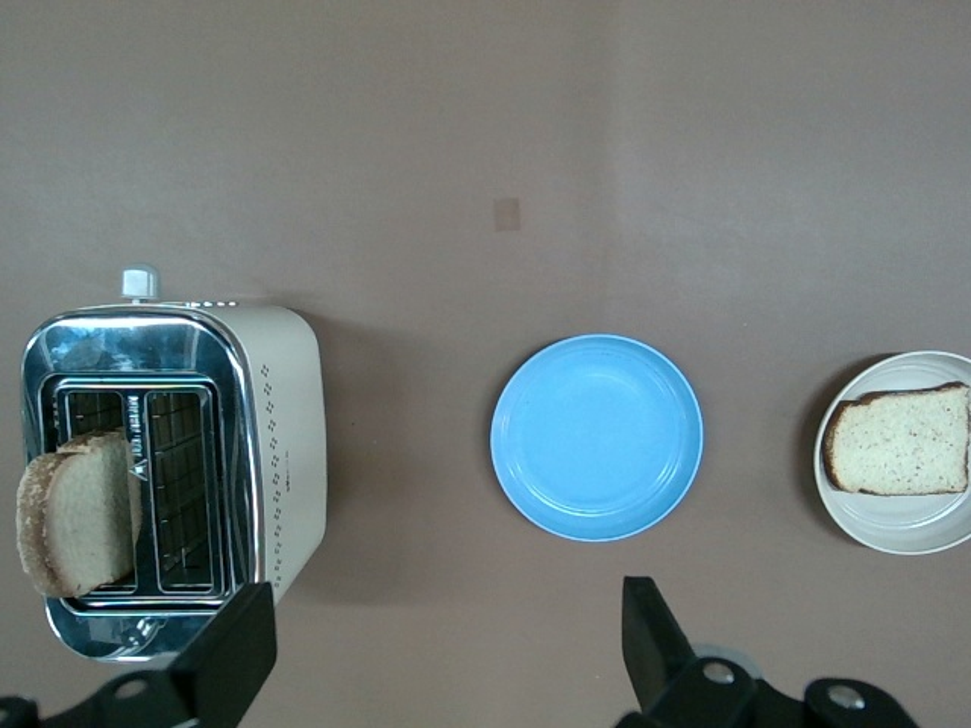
Which way is the slice at column 75, row 514 from the fingertips, left or right, and how far?
[1] 25.0 cm to the left
[2] 25.0 cm to the right
=> [1] 25.0 cm to the left
Quick check: fingertips to the slice at column 75, row 514, along the approach axis, how far?
[1] 52.5 cm
[2] 32.1 cm
[3] 19.6 cm
=> [3] 19.6 cm
